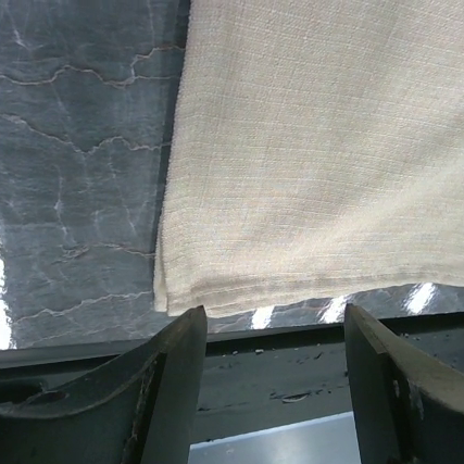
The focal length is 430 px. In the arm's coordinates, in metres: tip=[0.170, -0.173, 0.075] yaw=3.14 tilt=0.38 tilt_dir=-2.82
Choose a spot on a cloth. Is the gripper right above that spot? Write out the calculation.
Cloth: at (367, 143)
Going straight down, the gripper lands at: (221, 206)
Error right in the image ~ 0.072 m
Error up in the image ~ 0.018 m
Image right, in the arm's axes = (cos(yaw), sin(yaw)) = (cos(3.14), sin(3.14)) = (-1.000, 0.002)
Image up, in the arm's axes = (-sin(yaw), cos(yaw)) = (-0.002, -1.000)
Move = error right * image right + error up * image up = 0.072 * (-1.000, 0.002) + 0.018 * (-0.002, -1.000) = (-0.072, -0.018) m
Goal = tip + move = (0.170, -0.173) + (-0.072, -0.018) = (0.098, -0.191) m
Length of the move = sqrt((-0.072)**2 + (-0.018)**2) = 0.074 m
Lined up (within 0.02 m)? 0.074 >= 0.02, so no
